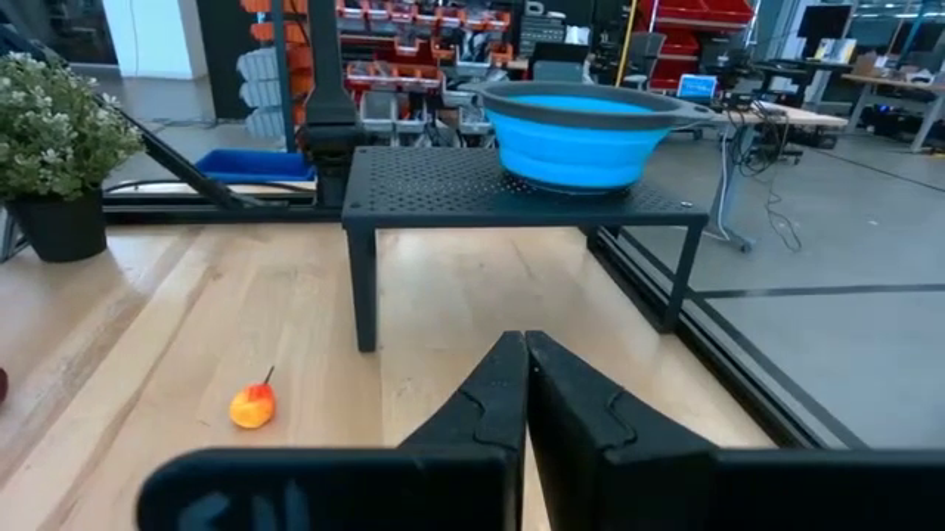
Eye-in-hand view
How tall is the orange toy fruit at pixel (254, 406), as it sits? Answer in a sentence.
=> It's 2.2 centimetres tall.
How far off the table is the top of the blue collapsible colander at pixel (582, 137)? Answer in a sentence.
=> Its top is 21.8 centimetres up.
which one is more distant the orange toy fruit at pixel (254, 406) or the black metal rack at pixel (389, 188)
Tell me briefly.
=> Farther: the black metal rack
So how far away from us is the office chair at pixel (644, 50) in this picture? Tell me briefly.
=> Depth: 380.3 centimetres.
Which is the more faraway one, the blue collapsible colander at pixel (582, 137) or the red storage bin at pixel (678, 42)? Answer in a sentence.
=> The red storage bin is further.
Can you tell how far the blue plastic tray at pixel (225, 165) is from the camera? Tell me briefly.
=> Roughly 239.2 centimetres from the viewpoint.
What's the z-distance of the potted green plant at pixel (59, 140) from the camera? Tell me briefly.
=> 46.5 centimetres from the camera.
